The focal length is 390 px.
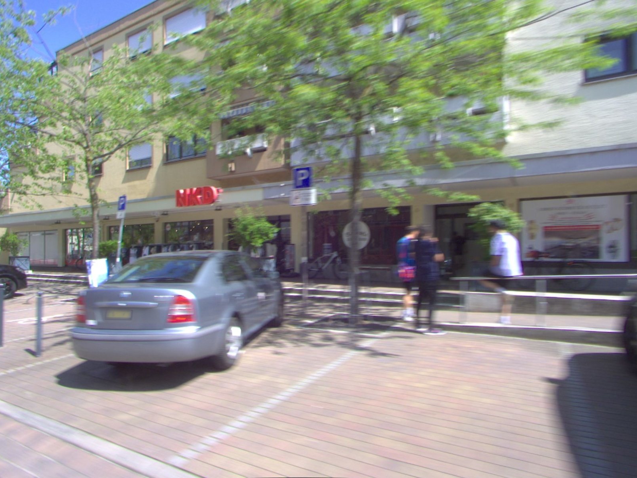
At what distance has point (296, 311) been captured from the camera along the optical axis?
8.81 metres

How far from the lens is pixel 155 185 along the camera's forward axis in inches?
735

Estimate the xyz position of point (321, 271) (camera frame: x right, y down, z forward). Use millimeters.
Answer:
(75, 1092, 13491)

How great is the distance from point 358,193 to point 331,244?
6935 mm

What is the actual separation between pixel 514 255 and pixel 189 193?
37.3ft

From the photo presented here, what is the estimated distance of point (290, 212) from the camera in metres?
14.9

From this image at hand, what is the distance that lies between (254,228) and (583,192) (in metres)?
8.73

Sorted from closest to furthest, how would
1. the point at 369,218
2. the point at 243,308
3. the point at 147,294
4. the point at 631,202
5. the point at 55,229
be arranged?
the point at 147,294
the point at 243,308
the point at 631,202
the point at 369,218
the point at 55,229

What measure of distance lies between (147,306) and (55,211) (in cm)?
1952

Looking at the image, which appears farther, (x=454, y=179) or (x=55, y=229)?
(x=55, y=229)

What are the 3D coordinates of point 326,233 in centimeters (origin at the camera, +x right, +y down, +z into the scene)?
(27, -19, 1459)

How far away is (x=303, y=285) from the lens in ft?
38.2

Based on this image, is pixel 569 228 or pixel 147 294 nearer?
pixel 147 294

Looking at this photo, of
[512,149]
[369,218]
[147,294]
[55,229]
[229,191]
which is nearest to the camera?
[147,294]

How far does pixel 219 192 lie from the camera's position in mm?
13809

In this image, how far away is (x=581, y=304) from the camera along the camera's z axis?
7.58m

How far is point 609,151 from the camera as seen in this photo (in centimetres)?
853

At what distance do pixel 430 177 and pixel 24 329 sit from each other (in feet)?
31.5

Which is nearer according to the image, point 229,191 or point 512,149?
point 512,149

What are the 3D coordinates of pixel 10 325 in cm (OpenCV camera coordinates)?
(-626, 169, 759)

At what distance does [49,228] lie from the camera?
23.6 metres

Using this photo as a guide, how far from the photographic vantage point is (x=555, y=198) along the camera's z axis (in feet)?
35.4

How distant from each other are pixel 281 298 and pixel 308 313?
3.92 feet
